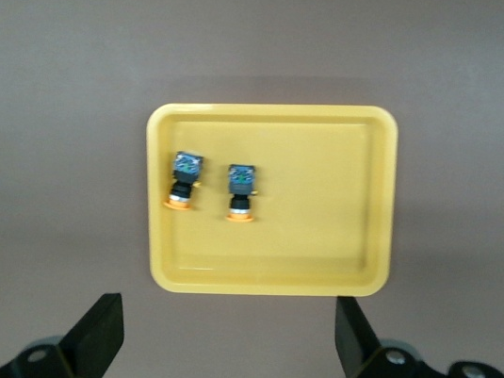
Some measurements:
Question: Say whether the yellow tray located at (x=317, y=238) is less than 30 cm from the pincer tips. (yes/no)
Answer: no

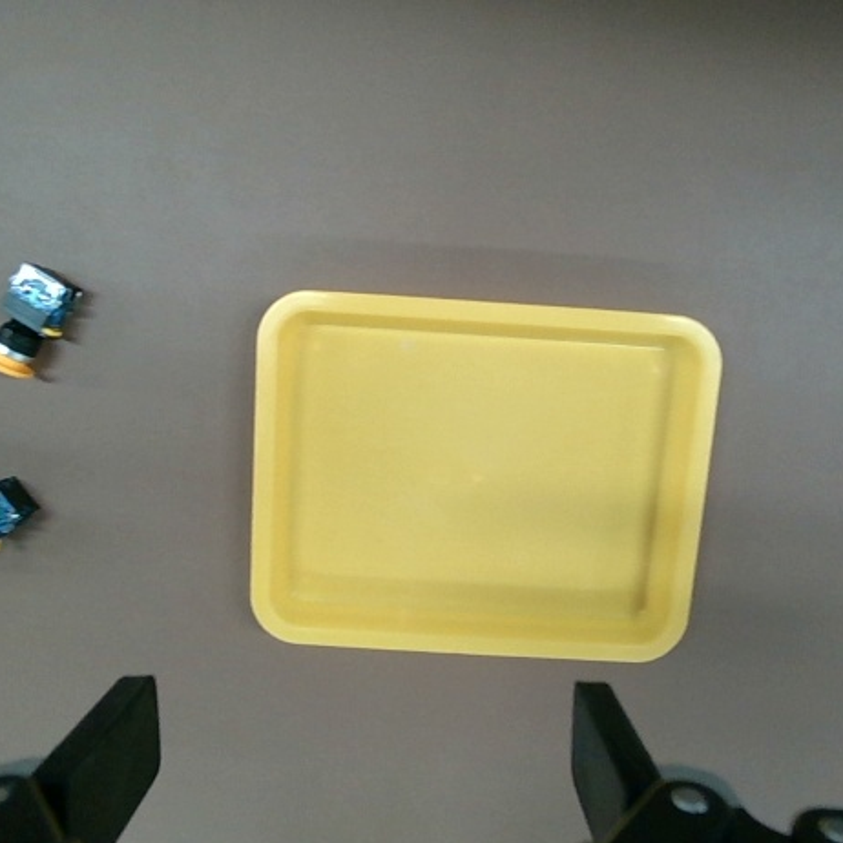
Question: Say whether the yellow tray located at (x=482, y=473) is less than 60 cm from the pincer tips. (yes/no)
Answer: yes

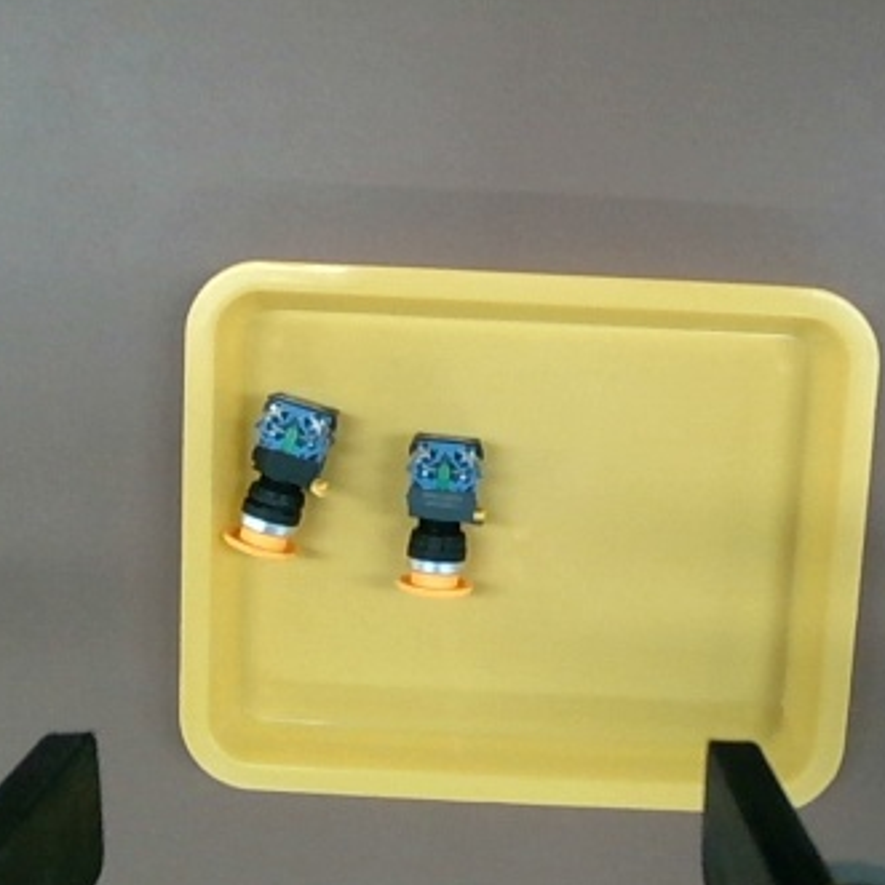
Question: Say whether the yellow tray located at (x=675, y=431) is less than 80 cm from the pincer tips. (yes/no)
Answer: yes

